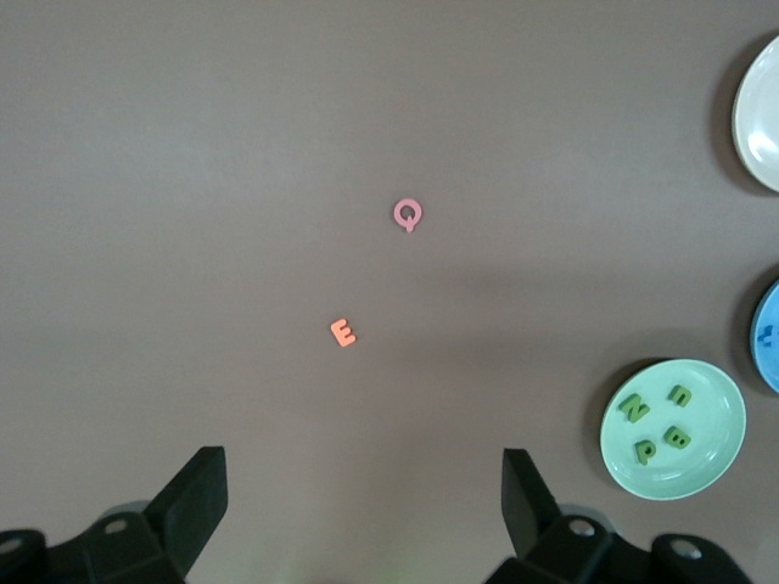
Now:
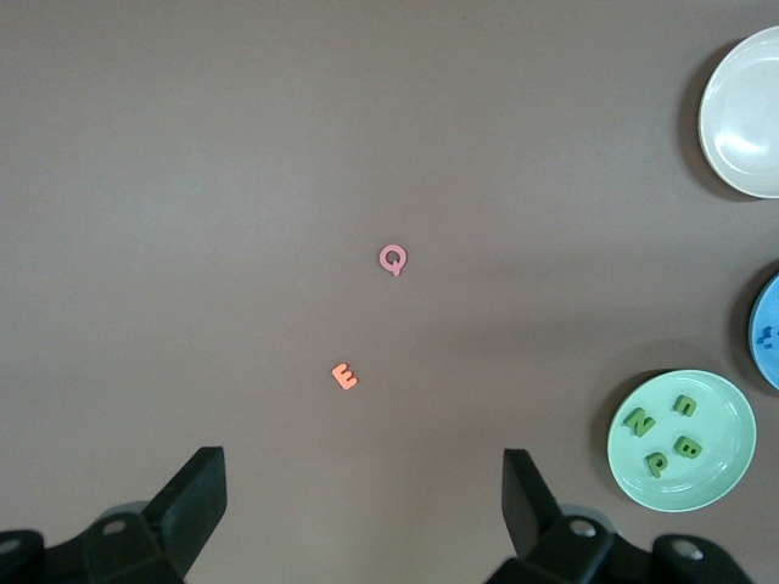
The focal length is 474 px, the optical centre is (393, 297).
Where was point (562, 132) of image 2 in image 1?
[596, 102]
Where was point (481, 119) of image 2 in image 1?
[515, 78]
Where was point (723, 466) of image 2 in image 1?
[710, 457]
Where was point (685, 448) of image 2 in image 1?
[675, 438]
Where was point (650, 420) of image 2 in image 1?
[645, 407]
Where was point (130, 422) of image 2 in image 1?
[108, 360]
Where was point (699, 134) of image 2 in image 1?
[732, 124]
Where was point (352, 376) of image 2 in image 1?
[351, 333]
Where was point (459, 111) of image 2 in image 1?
[494, 66]
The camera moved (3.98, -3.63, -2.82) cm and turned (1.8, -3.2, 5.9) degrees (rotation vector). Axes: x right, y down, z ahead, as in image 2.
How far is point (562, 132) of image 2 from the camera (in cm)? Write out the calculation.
Same point in image 1: (596, 102)
Lens distortion: small
Without the rotation = (596, 102) rotated by (-1.8, 3.2, -5.9) degrees = (604, 93)
Parallax in x = 604 − 562 = 42 px
Pixels from centre = 604 − 393 = 211 px
Depth = (focal length × move right − pixels from centre × move ahead) ÷ parallax = (474 × 3.98 − 211 × (-2.82)) ÷ 42 = (1886.52 − (-595.02)) ÷ 42 = 2481.54 ÷ 42 = 59.1 cm
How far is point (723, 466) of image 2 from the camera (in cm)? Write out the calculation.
Same point in image 1: (710, 457)
Lens distortion: small
Without the rotation = (710, 457) rotated by (-1.8, 3.2, -5.9) degrees = (770, 444)
Parallax in x = 770 − 723 = 47 px
Pixels from centre = 770 − 393 = 377 px
Depth = (focal length × move right − pixels from centre × move ahead) ÷ parallax = (474 × 3.98 − 377 × (-2.82)) ÷ 47 = (1886.52 − (-1063.14)) ÷ 47 = 2949.66 ÷ 47 = 62.8 cm
